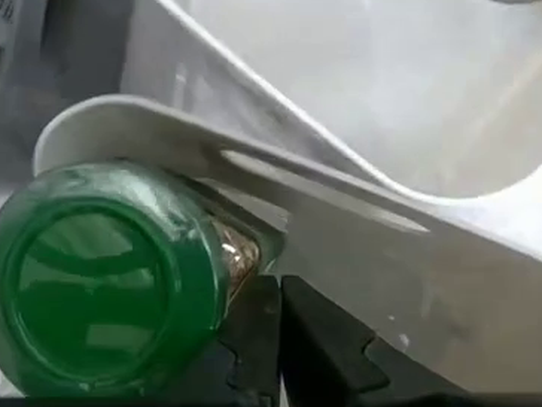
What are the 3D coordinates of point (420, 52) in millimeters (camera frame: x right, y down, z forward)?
(56, -57, 188)

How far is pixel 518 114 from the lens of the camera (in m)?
0.184

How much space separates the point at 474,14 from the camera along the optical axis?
187 millimetres

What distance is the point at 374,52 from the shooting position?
0.621 ft

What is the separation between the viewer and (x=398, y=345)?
6.86 inches

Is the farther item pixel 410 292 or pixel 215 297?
pixel 410 292

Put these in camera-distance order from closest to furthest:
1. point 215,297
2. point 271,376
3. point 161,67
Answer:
point 271,376
point 215,297
point 161,67

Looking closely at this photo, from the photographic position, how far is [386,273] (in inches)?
6.77

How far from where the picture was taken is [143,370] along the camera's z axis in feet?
0.263

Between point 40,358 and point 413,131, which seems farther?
point 413,131

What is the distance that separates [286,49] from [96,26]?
3.25 inches

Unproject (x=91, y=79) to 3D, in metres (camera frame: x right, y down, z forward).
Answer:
(-0.076, -0.052, 0.200)

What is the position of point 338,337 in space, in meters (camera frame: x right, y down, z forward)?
(0.010, 0.021, 0.075)

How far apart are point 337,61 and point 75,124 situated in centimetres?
11.5

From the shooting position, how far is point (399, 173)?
18.4cm

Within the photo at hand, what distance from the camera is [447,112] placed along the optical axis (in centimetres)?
18.5

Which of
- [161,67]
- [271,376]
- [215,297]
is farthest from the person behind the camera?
[161,67]

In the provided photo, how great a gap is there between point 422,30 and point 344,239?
0.086 m

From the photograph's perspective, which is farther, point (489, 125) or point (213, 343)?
point (489, 125)

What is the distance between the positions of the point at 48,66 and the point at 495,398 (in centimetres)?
21.3

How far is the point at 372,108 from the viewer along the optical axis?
188mm

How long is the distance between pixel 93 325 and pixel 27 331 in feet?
0.040
